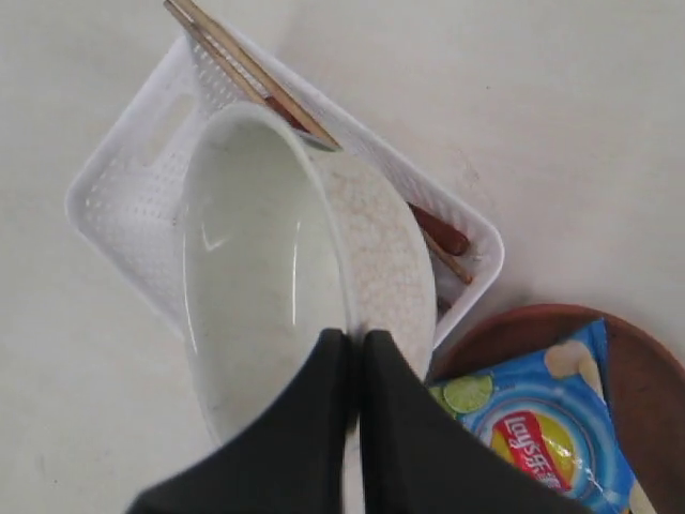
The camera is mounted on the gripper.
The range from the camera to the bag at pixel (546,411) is twenty-five centimetres.
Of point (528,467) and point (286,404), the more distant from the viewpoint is point (528,467).
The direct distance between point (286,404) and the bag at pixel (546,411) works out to twenty centimetres.
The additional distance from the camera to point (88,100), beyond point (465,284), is nine centimetres.
